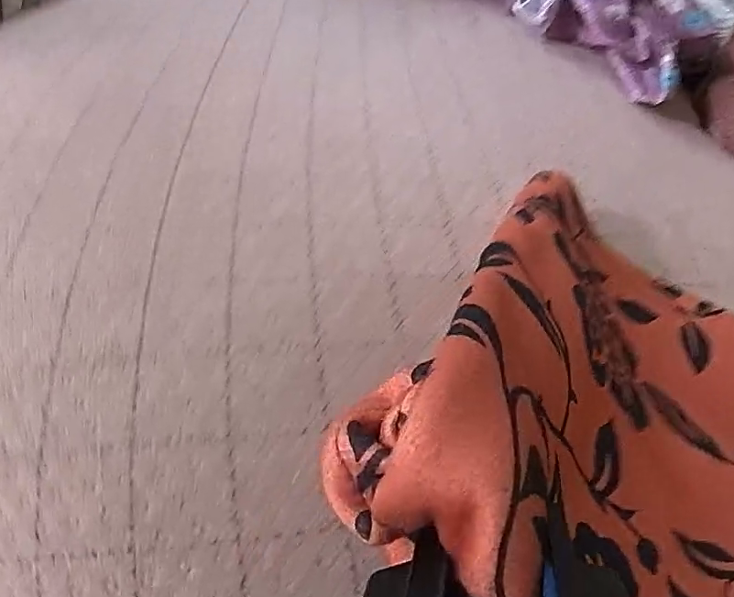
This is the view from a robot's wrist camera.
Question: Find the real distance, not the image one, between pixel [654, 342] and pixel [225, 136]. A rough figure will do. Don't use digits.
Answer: twenty-four centimetres

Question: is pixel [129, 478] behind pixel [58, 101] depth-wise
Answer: no

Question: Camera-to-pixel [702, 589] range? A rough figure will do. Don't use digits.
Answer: fifteen centimetres

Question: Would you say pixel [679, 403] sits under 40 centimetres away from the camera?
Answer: yes

